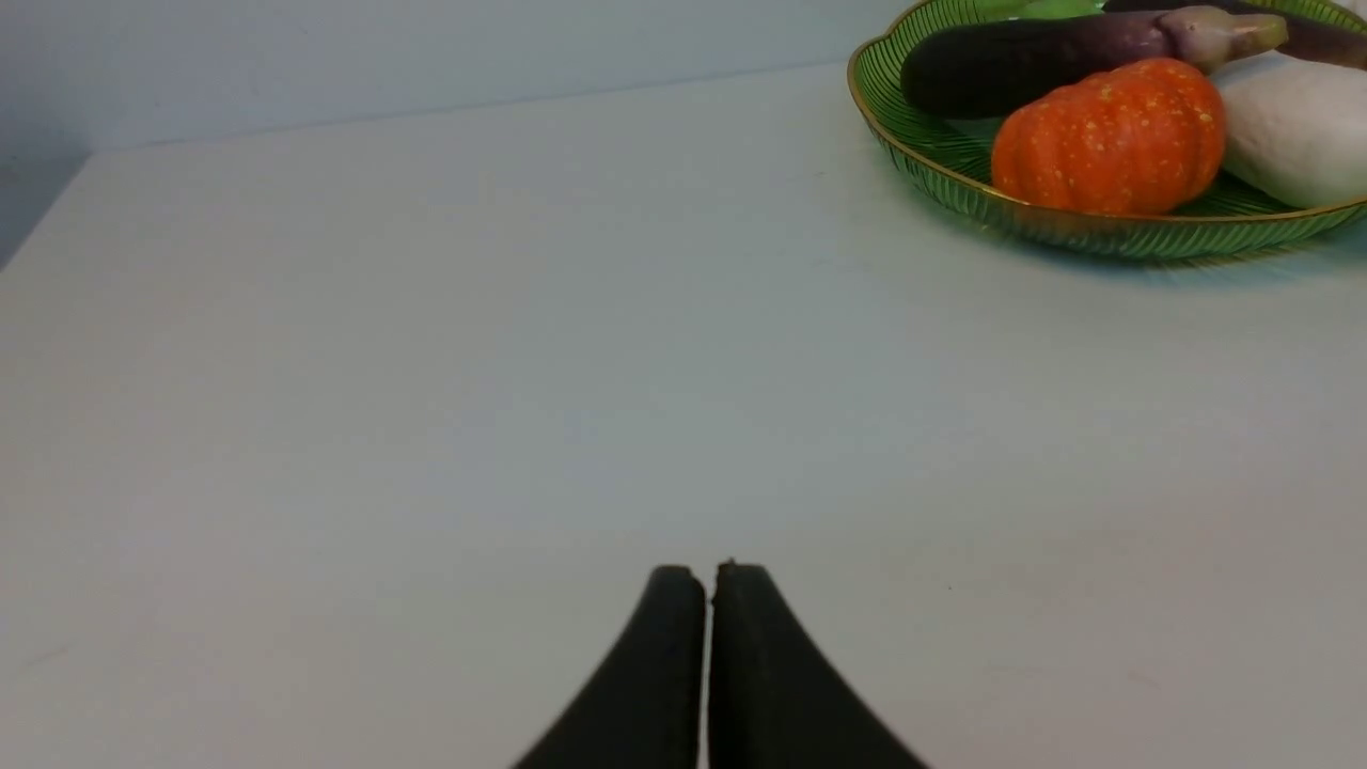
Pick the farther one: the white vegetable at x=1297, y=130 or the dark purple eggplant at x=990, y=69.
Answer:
the dark purple eggplant
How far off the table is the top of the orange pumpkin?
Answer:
Its top is 2.5 inches up.
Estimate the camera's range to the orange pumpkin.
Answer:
It's roughly 13.5 inches from the lens.
